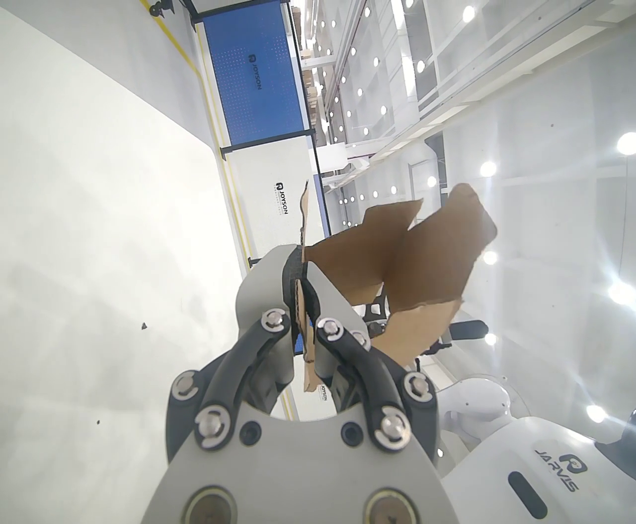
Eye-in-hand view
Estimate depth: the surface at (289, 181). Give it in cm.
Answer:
297.9 cm
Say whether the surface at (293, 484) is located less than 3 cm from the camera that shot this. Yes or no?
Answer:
no
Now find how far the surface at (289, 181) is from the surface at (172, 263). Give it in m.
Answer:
2.846 m
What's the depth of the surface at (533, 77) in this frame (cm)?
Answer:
279.7 cm
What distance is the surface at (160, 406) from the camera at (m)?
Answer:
0.256 m
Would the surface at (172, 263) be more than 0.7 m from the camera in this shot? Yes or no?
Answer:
no
